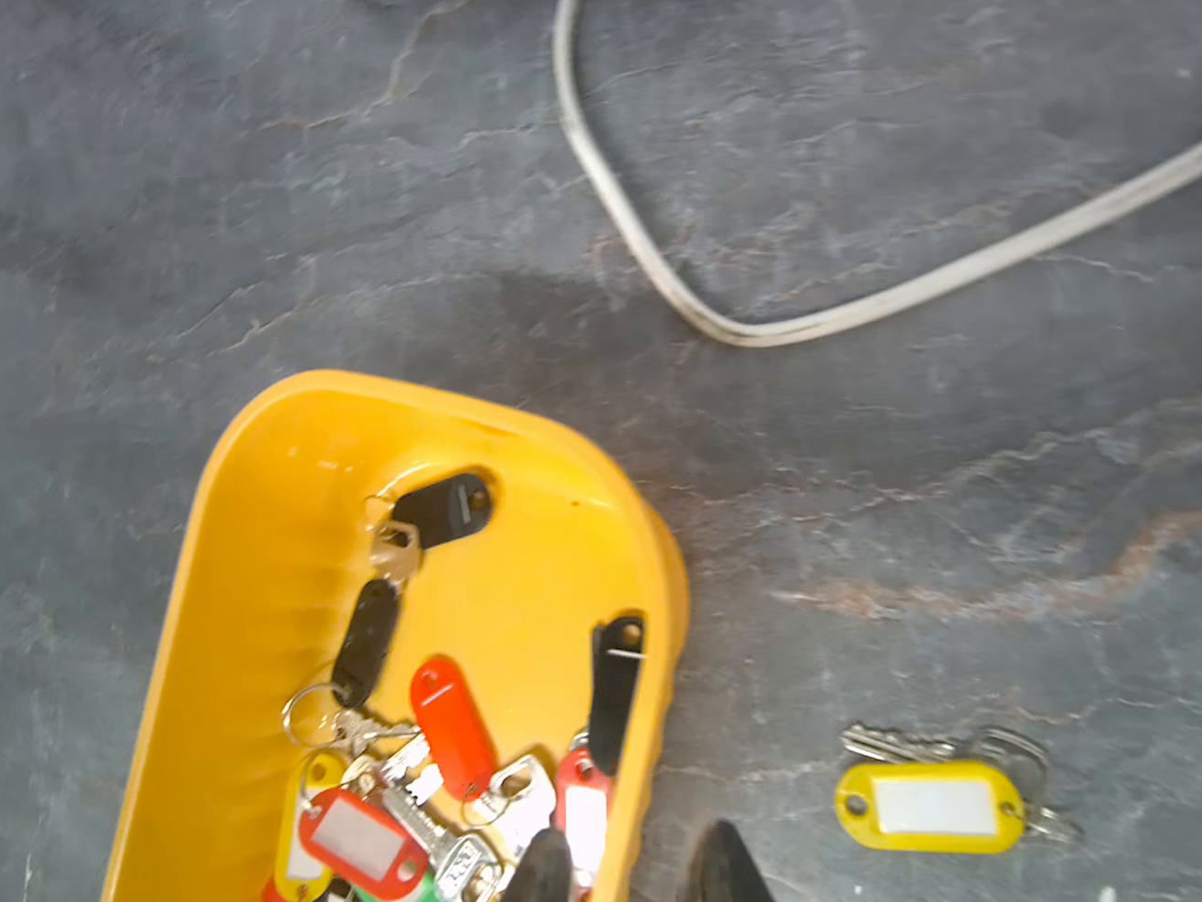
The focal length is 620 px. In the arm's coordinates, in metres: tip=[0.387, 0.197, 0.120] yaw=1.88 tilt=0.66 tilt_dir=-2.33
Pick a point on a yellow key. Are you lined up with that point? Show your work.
Yellow key: pixel (906, 805)
Going straight down, the gripper lands at: (759, 695)
Error right in the picture ≈ 0.042 m
Error up in the picture ≈ -0.025 m
Picture right, in the arm's axes = (cos(yaw), sin(yaw)) = (cos(1.88), sin(1.88)) = (-0.304, 0.953)
Picture up, in the arm's axes = (-sin(yaw), cos(yaw)) = (-0.953, -0.304)
Move = error right · picture right + error up · picture up = 0.042 · (-0.304, 0.953) + (-0.025) · (-0.953, -0.304) = (0.011, 0.048) m
Goal = tip + move = (0.387, 0.197) + (0.011, 0.048) = (0.398, 0.245) m
Distance to move = √(0.011² + 0.048²) = 0.049 m
Lined up (within 0.02 m)? 0.049 ≥ 0.02, so no
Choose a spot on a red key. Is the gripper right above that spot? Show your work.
Red key: pixel (349, 832)
Going straight down, the gripper lands at: (759, 695)
Error right in the picture ≈ -0.145 m
Error up in the picture ≈ -0.054 m
Picture right, in the arm's axes = (cos(yaw), sin(yaw)) = (cos(1.88), sin(1.88)) = (-0.304, 0.953)
Picture up, in the arm's axes = (-sin(yaw), cos(yaw)) = (-0.953, -0.304)
Move = error right · picture right + error up · picture up = -0.145 · (-0.304, 0.953) + (-0.054) · (-0.953, -0.304) = (0.096, -0.122) m
Goal = tip + move = (0.387, 0.197) + (0.096, -0.122) = (0.483, 0.075) m
Distance to move = √(0.096² + (-0.122)²) = 0.155 m
Lined up (within 0.02 m)? 0.155 ≥ 0.02, so no
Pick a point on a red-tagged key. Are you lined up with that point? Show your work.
Red-tagged key: pixel (447, 713)
Going straight down, the gripper lands at: (759, 695)
Error right in the picture ≈ -0.114 m
Error up in the picture ≈ -0.014 m
Picture right, in the arm's axes = (cos(yaw), sin(yaw)) = (cos(1.88), sin(1.88)) = (-0.304, 0.953)
Picture up, in the arm's axes = (-sin(yaw), cos(yaw)) = (-0.953, -0.304)
Move = error right · picture right + error up · picture up = -0.114 · (-0.304, 0.953) + (-0.014) · (-0.953, -0.304) = (0.048, -0.104) m
Goal = tip + move = (0.387, 0.197) + (0.048, -0.104) = (0.435, 0.093) m
Distance to move = √(0.048² + (-0.104)²) = 0.115 m
Lined up (within 0.02 m)? 0.115 ≥ 0.02, so no
